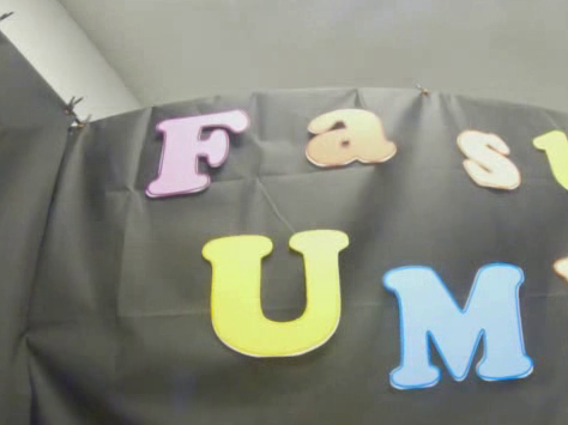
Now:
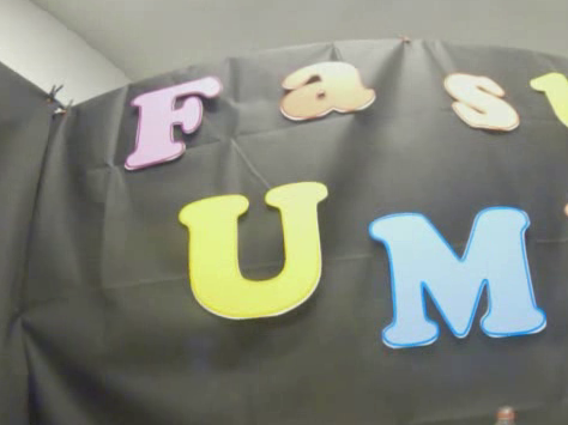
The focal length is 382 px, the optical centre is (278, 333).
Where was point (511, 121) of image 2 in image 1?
[513, 180]
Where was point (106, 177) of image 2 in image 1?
[125, 201]
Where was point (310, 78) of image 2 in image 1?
[335, 124]
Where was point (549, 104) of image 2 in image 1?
[548, 163]
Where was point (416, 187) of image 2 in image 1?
[426, 240]
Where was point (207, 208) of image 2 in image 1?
[232, 246]
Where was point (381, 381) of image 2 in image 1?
[386, 418]
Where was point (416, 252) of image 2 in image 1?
[424, 302]
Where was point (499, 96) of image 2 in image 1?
[504, 154]
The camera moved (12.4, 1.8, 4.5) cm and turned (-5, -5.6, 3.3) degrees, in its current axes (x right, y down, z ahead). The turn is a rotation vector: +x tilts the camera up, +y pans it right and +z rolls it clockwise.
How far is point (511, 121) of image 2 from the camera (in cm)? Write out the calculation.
In image 1: (513, 180)
Lens distortion: too large to triangulate
Estimated depth ≈ 73.5 cm
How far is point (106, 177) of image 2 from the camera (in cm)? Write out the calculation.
In image 1: (125, 201)
Lens distortion: too large to triangulate
Estimated depth ≈ 91.4 cm
